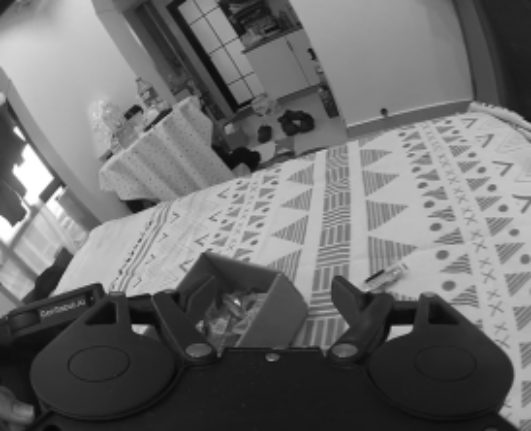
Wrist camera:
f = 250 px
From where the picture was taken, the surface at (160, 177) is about 92.5 cm away.
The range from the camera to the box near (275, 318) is 24.8 cm.
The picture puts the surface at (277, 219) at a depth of 49.6 cm.
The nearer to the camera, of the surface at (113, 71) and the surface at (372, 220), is the surface at (372, 220).
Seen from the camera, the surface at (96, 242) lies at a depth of 100.4 cm.
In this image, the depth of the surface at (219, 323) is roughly 29.3 cm.
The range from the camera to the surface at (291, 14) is 213.0 cm.
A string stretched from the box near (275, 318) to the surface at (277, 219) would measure 26.9 cm.
